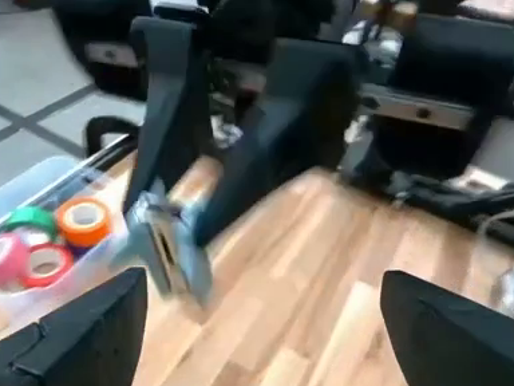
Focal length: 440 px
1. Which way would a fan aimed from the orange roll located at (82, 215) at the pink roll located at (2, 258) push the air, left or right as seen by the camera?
left
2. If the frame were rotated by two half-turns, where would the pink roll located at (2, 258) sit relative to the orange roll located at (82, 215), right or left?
left
